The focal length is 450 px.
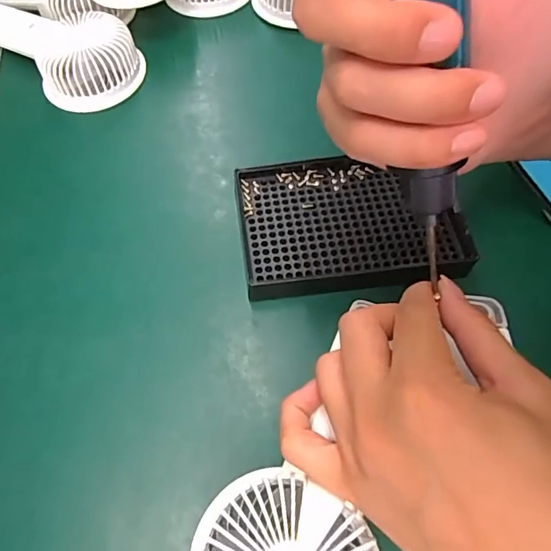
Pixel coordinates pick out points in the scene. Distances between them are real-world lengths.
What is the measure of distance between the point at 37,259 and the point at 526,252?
15.79 inches

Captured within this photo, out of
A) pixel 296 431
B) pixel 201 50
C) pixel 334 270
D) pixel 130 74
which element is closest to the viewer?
pixel 296 431

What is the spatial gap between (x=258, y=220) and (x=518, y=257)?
165 mm

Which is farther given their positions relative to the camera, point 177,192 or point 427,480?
point 177,192

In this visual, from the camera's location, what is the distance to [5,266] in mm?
401

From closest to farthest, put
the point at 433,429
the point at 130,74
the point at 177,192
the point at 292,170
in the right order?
the point at 433,429, the point at 292,170, the point at 130,74, the point at 177,192

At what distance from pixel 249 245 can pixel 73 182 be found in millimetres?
228

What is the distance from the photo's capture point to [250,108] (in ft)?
1.200

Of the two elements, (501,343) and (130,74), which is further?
(130,74)

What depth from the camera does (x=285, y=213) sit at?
30.5cm

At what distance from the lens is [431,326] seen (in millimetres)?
192

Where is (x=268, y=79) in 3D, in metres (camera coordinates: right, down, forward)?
(-0.007, -0.171, 0.381)

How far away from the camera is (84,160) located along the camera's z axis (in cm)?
41.4

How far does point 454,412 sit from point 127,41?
366 millimetres

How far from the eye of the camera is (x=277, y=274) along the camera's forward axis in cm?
28.5

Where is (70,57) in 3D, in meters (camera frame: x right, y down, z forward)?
(-0.164, -0.175, 0.334)

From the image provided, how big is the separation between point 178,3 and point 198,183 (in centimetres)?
17.3

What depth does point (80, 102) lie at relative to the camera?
351 mm

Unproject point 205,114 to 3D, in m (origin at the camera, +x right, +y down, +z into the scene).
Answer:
(-0.058, -0.134, 0.361)

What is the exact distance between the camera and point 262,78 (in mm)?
381

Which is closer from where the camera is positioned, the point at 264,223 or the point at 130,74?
the point at 264,223

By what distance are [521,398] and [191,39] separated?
1.270ft

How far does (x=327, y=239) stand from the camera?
297 mm
